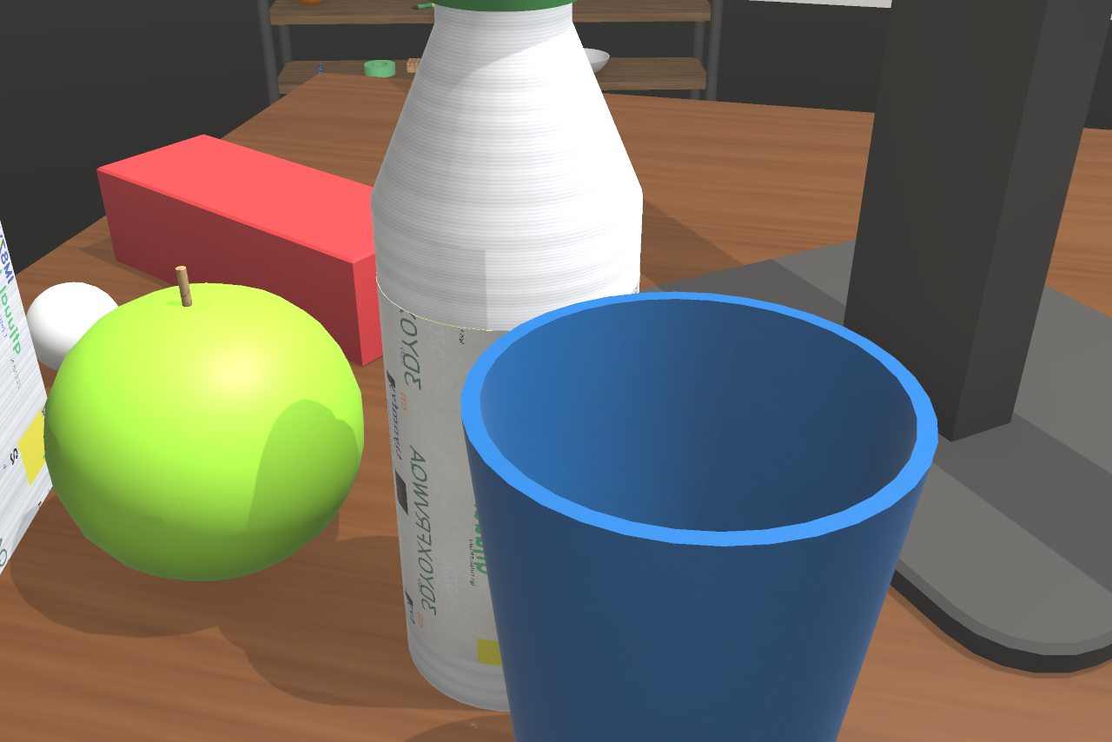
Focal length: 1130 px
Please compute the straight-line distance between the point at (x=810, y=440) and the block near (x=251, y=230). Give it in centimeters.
They're about 27.0 cm apart.
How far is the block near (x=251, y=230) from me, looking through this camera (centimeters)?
Approximately 41.4 cm.
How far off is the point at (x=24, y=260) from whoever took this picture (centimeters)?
Somewhere near 244.8 cm.
